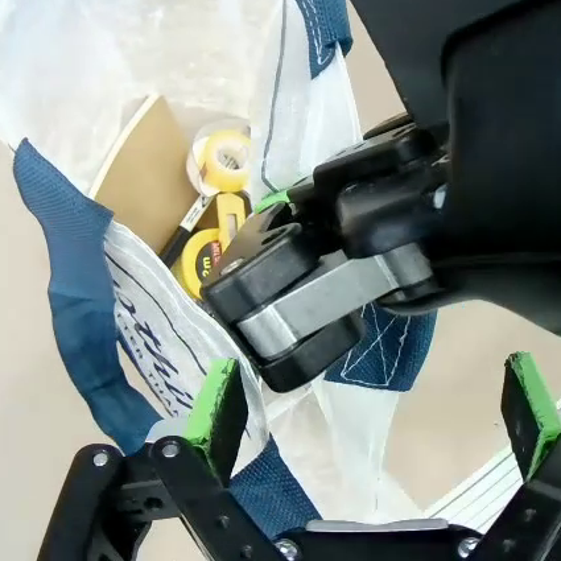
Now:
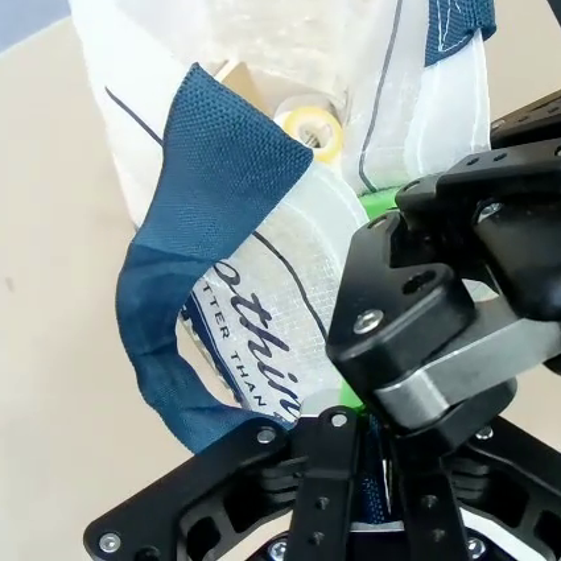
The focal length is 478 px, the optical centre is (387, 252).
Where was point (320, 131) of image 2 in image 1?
[238, 153]
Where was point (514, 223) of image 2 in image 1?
[358, 194]
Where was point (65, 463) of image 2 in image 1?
[29, 497]
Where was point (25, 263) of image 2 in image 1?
out of view
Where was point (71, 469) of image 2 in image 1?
[36, 502]
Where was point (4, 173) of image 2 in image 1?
out of view
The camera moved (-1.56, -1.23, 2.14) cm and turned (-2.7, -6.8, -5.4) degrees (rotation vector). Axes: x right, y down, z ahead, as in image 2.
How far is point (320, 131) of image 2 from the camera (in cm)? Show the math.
Match in image 1: (238, 153)
Lens distortion: too large to triangulate
Depth by eye ≈ 36.9 cm
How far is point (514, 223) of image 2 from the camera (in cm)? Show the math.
Match in image 1: (358, 194)
Lens distortion: small
With the camera's turn undone = (358, 194) rotated by (2.7, 6.8, 5.4) degrees = (421, 171)
Shift in x = 421 − 514 = -93 px
Pixels from centre = 421 − 387 = 34 px
Depth = (focal length × move right − pixels from centre × move ahead) / shift = (478 × (-1.56) − 34 × 2.14) / (-93) = (-745.68 − 72.76) / (-93) = -818.44 / (-93) = 8.8 cm
